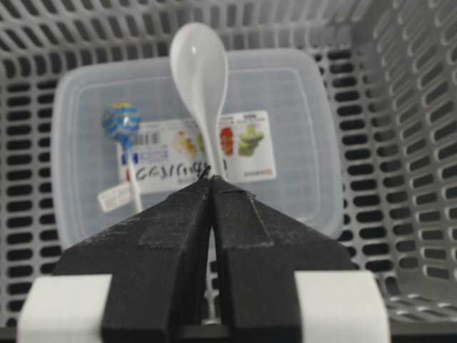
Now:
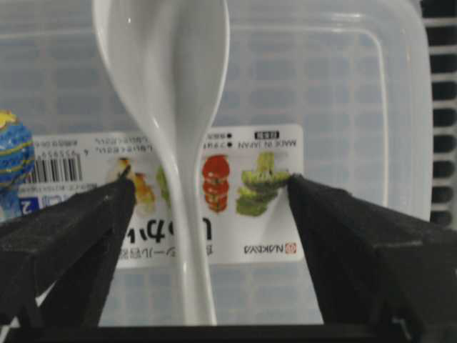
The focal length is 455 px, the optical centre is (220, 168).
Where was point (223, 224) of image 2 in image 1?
[232, 161]
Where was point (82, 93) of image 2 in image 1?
[161, 103]
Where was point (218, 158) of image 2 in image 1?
[227, 129]
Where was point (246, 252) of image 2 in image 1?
[245, 175]
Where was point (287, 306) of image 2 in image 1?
[271, 205]
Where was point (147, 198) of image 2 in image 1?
[192, 151]
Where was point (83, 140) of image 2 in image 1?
[161, 124]
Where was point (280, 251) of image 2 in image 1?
[263, 174]
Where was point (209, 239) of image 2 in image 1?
[226, 170]
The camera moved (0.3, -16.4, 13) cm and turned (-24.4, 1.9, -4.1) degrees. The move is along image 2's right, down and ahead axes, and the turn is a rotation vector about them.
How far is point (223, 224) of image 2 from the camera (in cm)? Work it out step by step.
Same point in image 1: (232, 161)
Lens distortion: small
Corrected for the turn = (232, 161) rotated by (24.4, -1.9, 4.1) degrees = (225, -46)
Parallax in y = -46 - 224 = -270 px
Pixels from centre = -46 - 168 = -214 px
Depth = (focal length * move down - pixels from centre * move ahead) / parallax = (455 * (-16.4) - (-214) * 13) / (-270) = (-7462 - (-2782)) / (-270) = -4680 / (-270) = 17.3 cm
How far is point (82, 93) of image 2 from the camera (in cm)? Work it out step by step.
Same point in image 1: (161, 103)
Lens distortion: small
Corrected for the turn = (161, 103) rotated by (24.4, -1.9, 4.1) degrees = (147, -129)
Parallax in y = -129 - 93 = -222 px
Pixels from centre = -129 - 168 = -297 px
Depth = (focal length * move down - pixels from centre * move ahead) / parallax = (455 * (-16.4) - (-297) * 13) / (-222) = (-7462 - (-3861)) / (-222) = -3601 / (-222) = 16.2 cm
